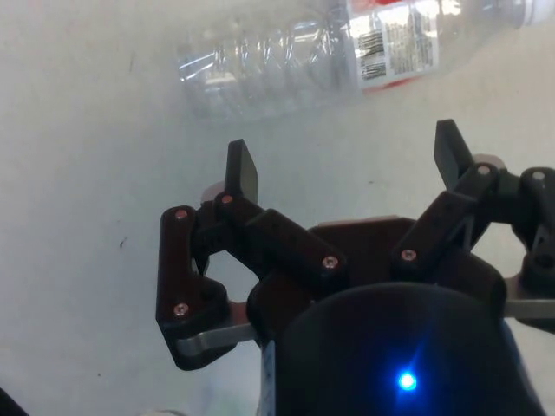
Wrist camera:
Operator: Between point (173, 110) and point (204, 401), how much farther out is the latter? Round it.
Robot: I'd say 25 cm.
Operator: Estimate the true distance between point (16, 217) and point (204, 401). Round it.
Robot: Just about 32 cm.
Operator: please estimate depth for point (16, 217)
Round it.
Robot: The camera is 45 cm from point (16, 217).
Operator: Could you figure out which of point (144, 283) and point (396, 149) is farther away?
Robot: Point (144, 283) is more distant.
Operator: Now find how far point (171, 392) is from point (431, 106). Round it.
Robot: Just about 44 cm.
